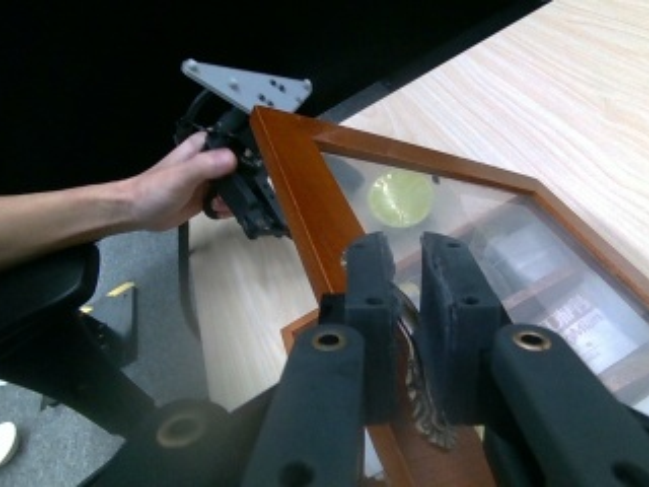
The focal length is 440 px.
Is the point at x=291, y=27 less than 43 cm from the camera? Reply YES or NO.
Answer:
NO.
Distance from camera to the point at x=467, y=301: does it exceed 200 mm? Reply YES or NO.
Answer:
NO.
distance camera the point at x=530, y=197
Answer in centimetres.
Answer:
30.7 cm.
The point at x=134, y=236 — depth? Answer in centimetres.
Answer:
188.3 cm.
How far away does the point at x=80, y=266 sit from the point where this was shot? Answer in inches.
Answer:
16.5 in.
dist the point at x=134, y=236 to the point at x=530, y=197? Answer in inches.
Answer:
71.9 in.
